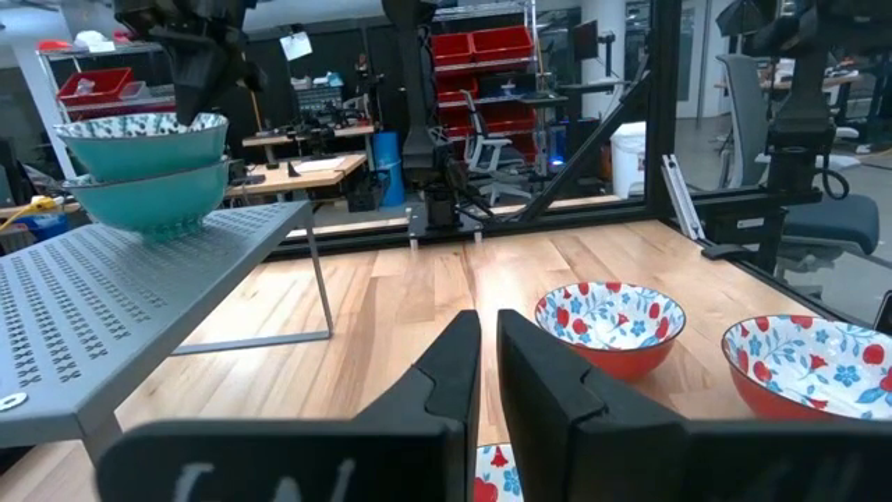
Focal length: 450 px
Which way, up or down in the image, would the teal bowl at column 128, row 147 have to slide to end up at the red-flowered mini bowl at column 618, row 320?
down
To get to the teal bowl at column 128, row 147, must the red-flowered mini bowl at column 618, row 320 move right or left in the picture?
left
